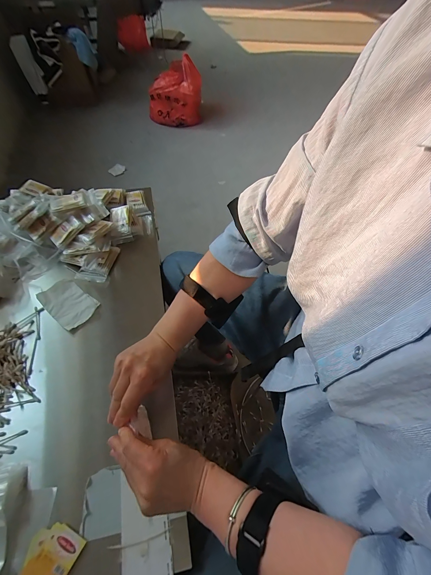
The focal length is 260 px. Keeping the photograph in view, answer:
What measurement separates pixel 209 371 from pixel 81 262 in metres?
0.521

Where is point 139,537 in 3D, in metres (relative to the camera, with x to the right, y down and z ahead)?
(-0.100, 0.328, 0.338)

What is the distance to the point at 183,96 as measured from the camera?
64.35 inches

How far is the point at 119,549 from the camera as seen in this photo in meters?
0.329

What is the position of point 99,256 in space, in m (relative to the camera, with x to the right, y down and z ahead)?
(-0.252, -0.067, 0.558)

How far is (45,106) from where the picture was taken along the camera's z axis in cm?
156.8

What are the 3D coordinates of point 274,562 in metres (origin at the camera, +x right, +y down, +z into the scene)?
(0.053, 0.244, 0.228)

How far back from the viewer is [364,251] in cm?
19.8

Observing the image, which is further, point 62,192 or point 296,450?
point 62,192

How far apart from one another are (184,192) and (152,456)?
55.25 inches

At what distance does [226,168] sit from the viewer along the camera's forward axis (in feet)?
5.645

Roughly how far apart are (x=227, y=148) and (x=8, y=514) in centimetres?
189.9

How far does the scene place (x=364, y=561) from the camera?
0.202 m

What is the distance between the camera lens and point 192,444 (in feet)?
2.425

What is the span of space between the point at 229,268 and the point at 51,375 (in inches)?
14.05

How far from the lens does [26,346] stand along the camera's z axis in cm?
47.4

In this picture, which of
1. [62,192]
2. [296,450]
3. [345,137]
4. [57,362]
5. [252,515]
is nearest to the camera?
[345,137]

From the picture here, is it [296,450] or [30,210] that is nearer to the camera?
[296,450]

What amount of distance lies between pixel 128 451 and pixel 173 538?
15.8 centimetres

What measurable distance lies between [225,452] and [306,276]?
655mm

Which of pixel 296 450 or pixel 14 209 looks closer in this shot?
pixel 296 450

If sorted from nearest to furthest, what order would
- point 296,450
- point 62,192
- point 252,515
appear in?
point 252,515 < point 296,450 < point 62,192

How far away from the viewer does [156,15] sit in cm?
199.1
